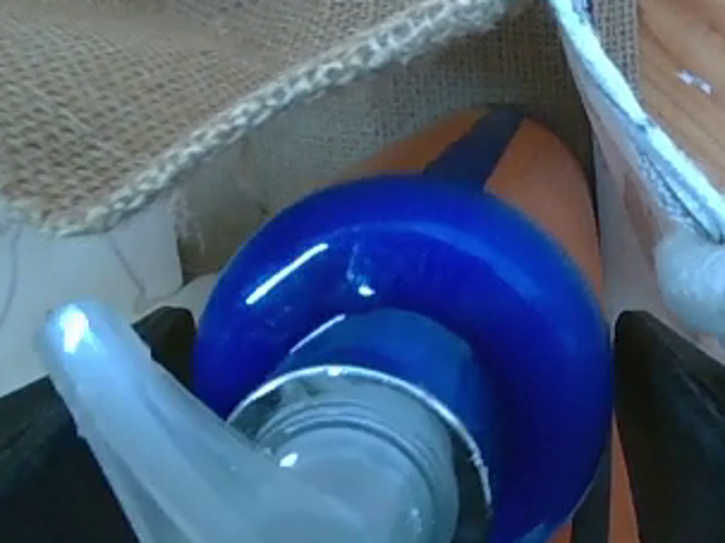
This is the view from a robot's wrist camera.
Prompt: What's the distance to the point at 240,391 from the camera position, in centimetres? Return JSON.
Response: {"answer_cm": 12.0}

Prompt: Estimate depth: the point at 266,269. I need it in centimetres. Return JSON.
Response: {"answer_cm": 11.8}

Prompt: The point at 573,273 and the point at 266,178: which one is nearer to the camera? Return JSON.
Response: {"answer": "point at 573,273"}

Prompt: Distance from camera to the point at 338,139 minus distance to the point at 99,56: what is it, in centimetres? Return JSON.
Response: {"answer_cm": 11.1}

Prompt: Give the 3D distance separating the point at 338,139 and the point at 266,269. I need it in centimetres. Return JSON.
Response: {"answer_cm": 13.7}

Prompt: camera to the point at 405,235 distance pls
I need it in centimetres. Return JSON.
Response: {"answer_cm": 11.3}

